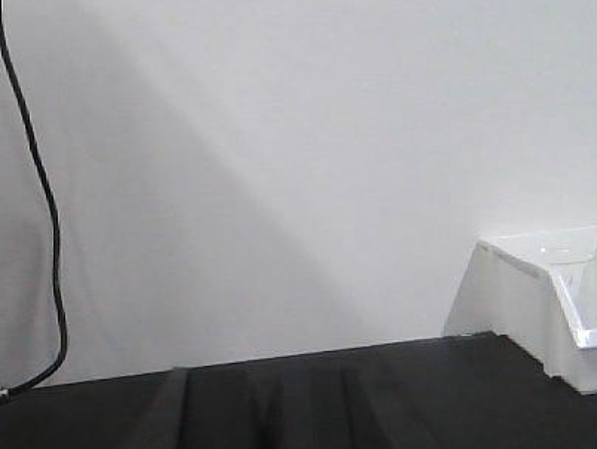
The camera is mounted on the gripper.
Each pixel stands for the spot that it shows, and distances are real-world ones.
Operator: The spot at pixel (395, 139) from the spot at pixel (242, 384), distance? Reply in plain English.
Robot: ~747 millimetres
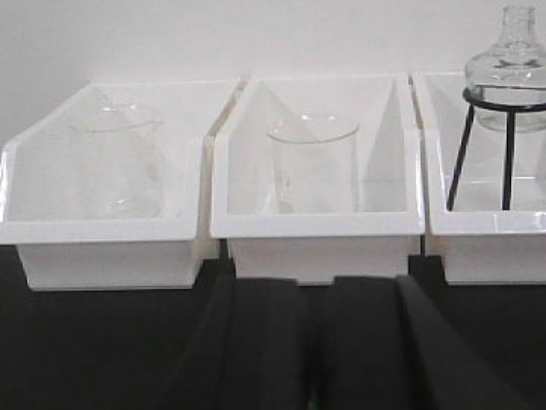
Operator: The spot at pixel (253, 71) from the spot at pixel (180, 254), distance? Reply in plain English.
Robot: ~235 millimetres
